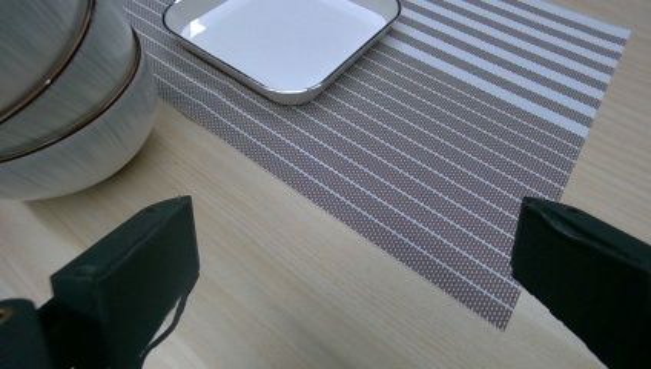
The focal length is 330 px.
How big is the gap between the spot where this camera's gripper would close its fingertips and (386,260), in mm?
79

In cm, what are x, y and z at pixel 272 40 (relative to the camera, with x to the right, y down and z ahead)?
(-4.2, -11.6, 27.0)

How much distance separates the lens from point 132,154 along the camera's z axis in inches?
7.19

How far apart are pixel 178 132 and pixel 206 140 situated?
2.0 cm

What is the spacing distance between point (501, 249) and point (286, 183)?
0.419ft

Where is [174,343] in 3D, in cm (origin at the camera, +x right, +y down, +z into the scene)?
(-7.1, 7.5, 15.6)

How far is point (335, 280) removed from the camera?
17.3cm

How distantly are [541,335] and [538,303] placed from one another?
1.5 centimetres

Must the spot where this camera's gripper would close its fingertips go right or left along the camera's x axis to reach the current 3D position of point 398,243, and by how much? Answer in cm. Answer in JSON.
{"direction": "right", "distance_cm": 3.2}

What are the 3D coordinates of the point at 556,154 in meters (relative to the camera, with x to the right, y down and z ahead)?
(0.153, -0.020, 0.219)

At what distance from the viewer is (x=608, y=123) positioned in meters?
0.235

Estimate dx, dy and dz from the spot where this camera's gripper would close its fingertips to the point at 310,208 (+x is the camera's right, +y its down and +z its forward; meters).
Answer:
(-0.017, 0.007, 0.082)

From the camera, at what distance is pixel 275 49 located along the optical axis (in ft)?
0.865

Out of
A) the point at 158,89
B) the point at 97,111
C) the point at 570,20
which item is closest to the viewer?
the point at 97,111

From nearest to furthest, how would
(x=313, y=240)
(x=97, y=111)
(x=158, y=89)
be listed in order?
(x=97, y=111) → (x=313, y=240) → (x=158, y=89)

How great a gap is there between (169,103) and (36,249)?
11.7cm

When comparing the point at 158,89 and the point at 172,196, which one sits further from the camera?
the point at 158,89

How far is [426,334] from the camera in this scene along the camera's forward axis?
161mm

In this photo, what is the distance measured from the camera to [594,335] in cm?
6.7

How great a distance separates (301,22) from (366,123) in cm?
12.1

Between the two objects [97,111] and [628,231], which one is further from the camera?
[628,231]

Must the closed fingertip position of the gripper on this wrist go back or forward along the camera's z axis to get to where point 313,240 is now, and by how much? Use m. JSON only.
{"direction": "forward", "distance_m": 0.072}

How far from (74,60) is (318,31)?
0.633 feet

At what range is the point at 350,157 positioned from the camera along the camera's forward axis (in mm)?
214

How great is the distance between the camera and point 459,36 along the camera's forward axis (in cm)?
28.2

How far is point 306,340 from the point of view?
15.8cm
